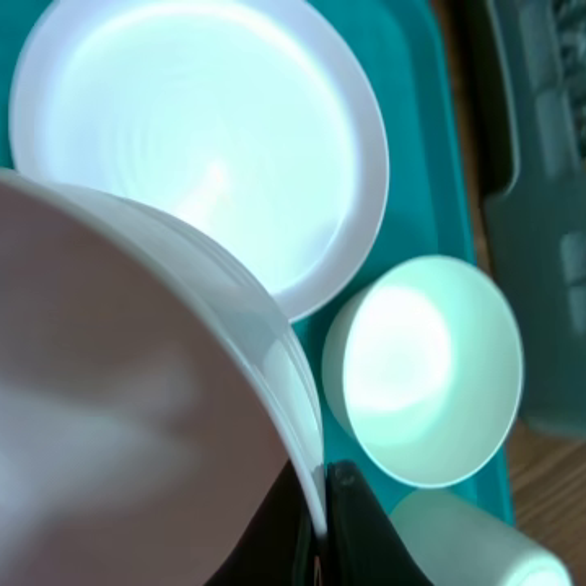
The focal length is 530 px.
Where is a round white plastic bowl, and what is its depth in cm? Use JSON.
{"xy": [424, 350], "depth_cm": 33.2}
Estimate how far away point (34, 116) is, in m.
0.219
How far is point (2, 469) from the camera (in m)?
0.121
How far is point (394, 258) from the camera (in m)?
0.329
